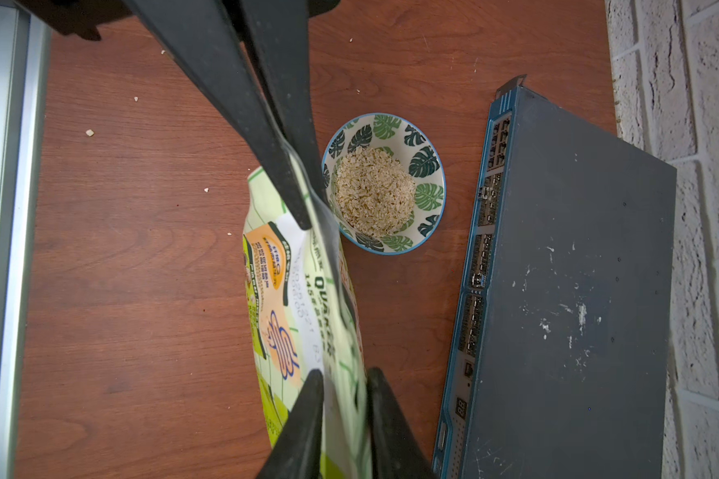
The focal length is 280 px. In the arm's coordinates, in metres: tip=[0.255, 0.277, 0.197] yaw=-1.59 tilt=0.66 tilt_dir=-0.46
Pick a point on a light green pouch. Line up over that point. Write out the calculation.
Light green pouch: pixel (292, 311)
Going straight down, the gripper lands at: (349, 386)
Error right in the image ≈ -0.017 m
Error up in the image ≈ 0.020 m
Image right, in the arm's axes = (cos(yaw), sin(yaw)) = (cos(-1.59), sin(-1.59)) = (-0.019, -1.000)
Image up, in the arm's axes = (-sin(yaw), cos(yaw)) = (1.000, -0.019)
Move = error right × image right + error up × image up = -0.017 × (-0.019, -1.000) + 0.020 × (1.000, -0.019) = (0.020, 0.017) m
Goal = tip + move = (0.255, 0.277) + (0.020, 0.017) = (0.275, 0.294) m
Length of the move = √(0.020² + 0.017²) = 0.026 m
Lined up already (within 0.02 m)? 0.026 ≥ 0.02, so no
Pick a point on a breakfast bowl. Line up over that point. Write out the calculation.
Breakfast bowl: pixel (426, 159)
Going straight down, the gripper lands at: (349, 386)
Error right in the image ≈ 0.122 m
Error up in the image ≈ 0.137 m
Image right, in the arm's axes = (cos(yaw), sin(yaw)) = (cos(-1.59), sin(-1.59)) = (-0.019, -1.000)
Image up, in the arm's axes = (-sin(yaw), cos(yaw)) = (1.000, -0.019)
Move = error right × image right + error up × image up = 0.122 × (-0.019, -1.000) + 0.137 × (1.000, -0.019) = (0.135, -0.125) m
Goal = tip + move = (0.255, 0.277) + (0.135, -0.125) = (0.390, 0.152) m
Length of the move = √(0.135² + (-0.125)²) = 0.184 m
Lined up already (within 0.02 m)? 0.184 ≥ 0.02, so no
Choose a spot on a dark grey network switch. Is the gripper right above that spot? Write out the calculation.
Dark grey network switch: pixel (572, 286)
Going straight down, the gripper lands at: (349, 386)
Error right in the image ≈ 0.323 m
Error up in the image ≈ 0.018 m
Image right, in the arm's axes = (cos(yaw), sin(yaw)) = (cos(-1.59), sin(-1.59)) = (-0.019, -1.000)
Image up, in the arm's axes = (-sin(yaw), cos(yaw)) = (1.000, -0.019)
Move = error right × image right + error up × image up = 0.323 × (-0.019, -1.000) + 0.018 × (1.000, -0.019) = (0.012, -0.323) m
Goal = tip + move = (0.255, 0.277) + (0.012, -0.323) = (0.267, -0.046) m
Length of the move = √(0.012² + (-0.323)²) = 0.323 m
Lined up (within 0.02 m)? 0.323 ≥ 0.02, so no
